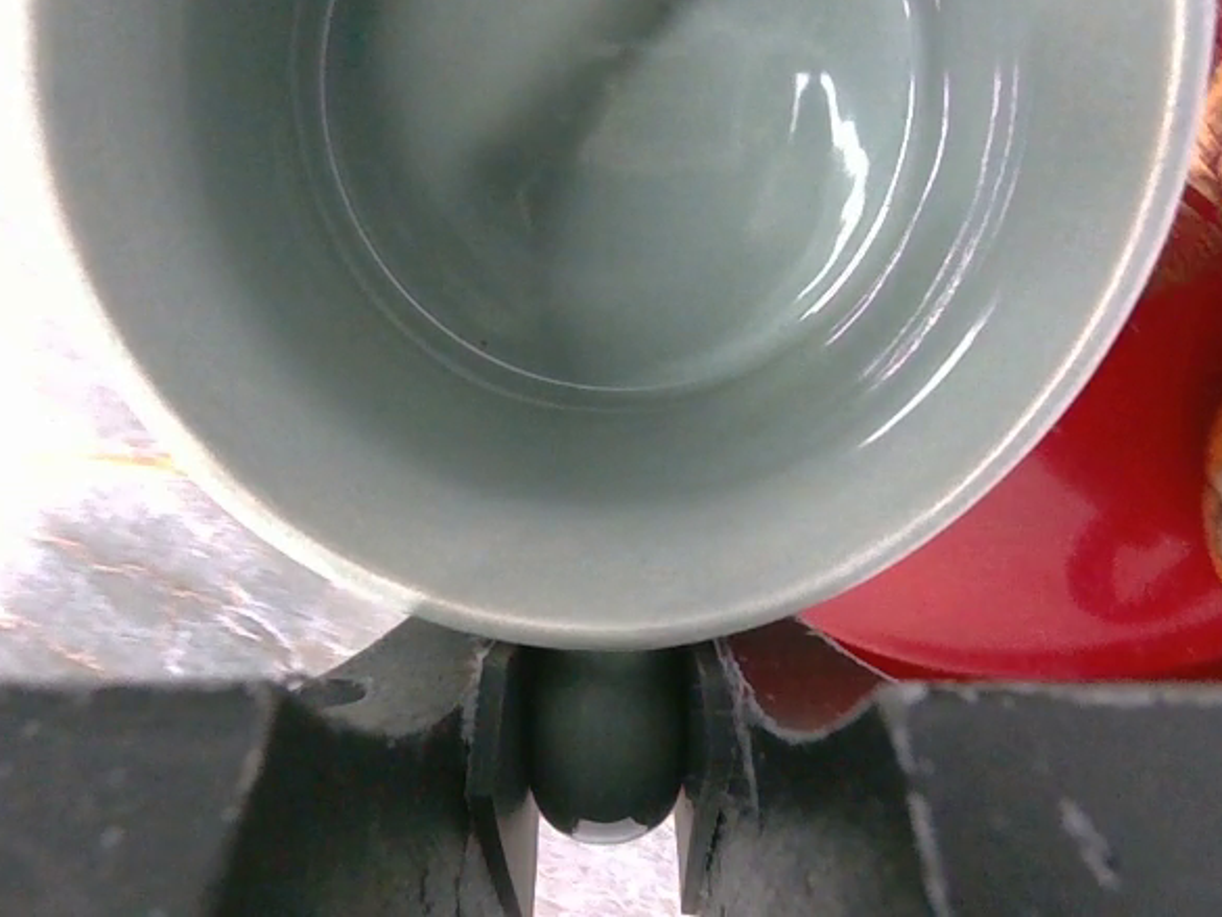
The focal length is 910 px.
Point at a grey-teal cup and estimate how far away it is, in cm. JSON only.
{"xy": [613, 228], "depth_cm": 15.5}
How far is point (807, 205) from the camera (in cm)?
14.7
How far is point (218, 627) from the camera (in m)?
0.259
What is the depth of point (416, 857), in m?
0.056
